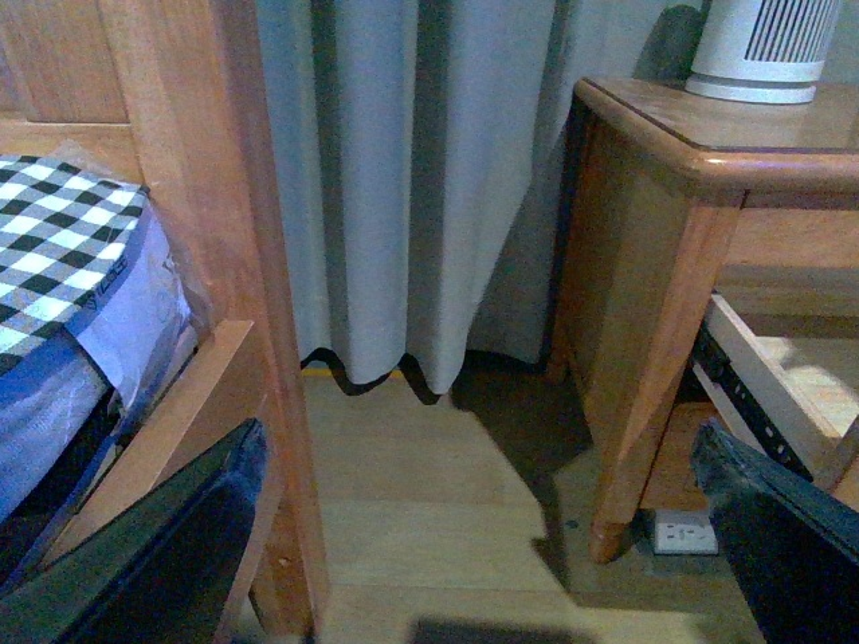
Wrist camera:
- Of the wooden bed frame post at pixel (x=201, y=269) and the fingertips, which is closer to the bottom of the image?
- The fingertips
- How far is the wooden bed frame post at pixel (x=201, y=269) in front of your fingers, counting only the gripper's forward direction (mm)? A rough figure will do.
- 233 mm
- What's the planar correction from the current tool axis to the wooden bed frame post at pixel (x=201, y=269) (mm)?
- Left 151 mm, down 65 mm
